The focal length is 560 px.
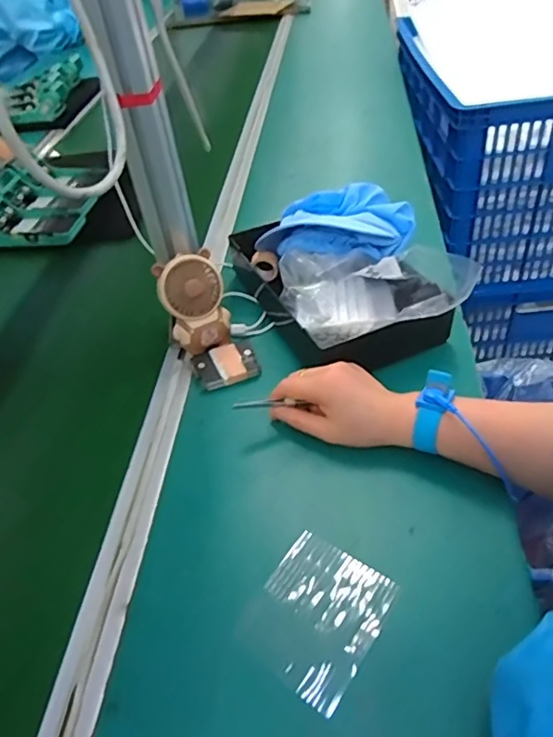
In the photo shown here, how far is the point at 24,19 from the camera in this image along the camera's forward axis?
5.518 feet

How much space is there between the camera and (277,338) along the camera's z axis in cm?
62.8

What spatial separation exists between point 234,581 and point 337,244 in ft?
1.241

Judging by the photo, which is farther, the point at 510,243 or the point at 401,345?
the point at 510,243

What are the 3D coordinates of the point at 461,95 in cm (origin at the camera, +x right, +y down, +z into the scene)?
(63.9, -94.4, 194.6)

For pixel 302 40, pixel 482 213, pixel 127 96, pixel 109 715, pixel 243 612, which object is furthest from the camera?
pixel 302 40

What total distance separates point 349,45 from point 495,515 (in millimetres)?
1554

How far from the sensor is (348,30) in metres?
1.649

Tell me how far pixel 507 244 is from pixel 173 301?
2.656 ft

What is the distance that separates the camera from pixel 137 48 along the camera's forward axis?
494 millimetres

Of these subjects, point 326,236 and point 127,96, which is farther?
point 326,236

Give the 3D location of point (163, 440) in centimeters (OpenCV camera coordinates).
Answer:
(-11.0, 7.0, 54.9)

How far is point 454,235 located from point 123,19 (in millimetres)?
807

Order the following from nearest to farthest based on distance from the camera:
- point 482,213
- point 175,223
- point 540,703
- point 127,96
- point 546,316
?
point 540,703
point 127,96
point 175,223
point 482,213
point 546,316

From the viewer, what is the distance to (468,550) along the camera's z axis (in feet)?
1.457

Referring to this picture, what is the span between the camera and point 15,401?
686 mm

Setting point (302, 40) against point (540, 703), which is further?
point (302, 40)

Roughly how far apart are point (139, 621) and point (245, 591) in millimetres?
82

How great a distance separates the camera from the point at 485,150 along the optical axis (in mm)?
1000

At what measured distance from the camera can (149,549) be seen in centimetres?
47.2

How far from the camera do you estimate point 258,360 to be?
2.017 feet

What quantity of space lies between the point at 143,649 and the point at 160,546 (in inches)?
3.31

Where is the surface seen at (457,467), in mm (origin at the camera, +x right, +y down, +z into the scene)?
(157, 86, 487)
